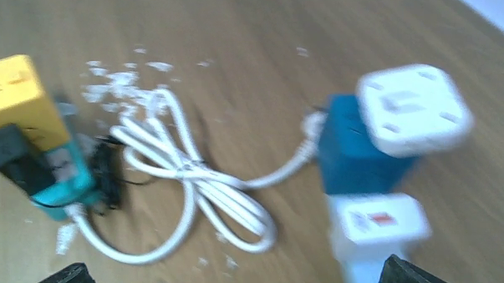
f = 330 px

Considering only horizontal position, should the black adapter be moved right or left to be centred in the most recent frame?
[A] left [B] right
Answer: [B]
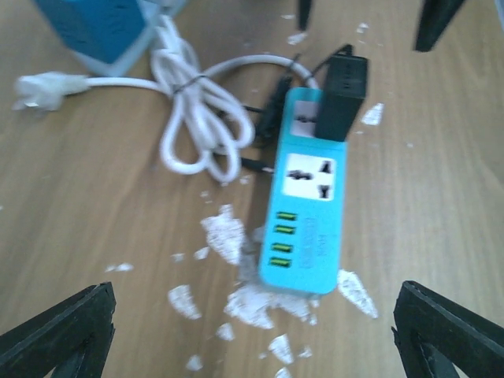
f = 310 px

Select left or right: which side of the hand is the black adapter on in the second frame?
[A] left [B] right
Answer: [B]
